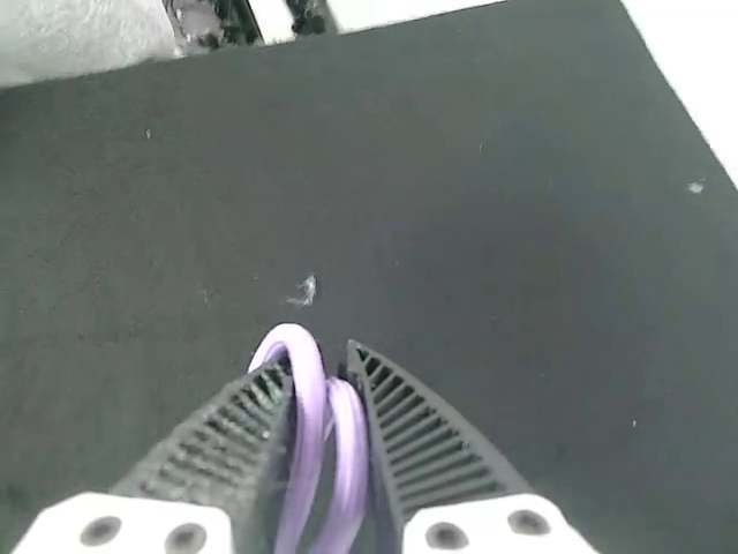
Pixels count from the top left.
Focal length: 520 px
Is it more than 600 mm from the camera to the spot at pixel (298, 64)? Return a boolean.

false

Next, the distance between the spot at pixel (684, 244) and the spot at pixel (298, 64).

254 mm

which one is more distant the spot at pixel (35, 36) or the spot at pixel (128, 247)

the spot at pixel (35, 36)

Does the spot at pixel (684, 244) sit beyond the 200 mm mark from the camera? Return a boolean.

true

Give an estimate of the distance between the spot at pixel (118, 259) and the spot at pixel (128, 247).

8 mm

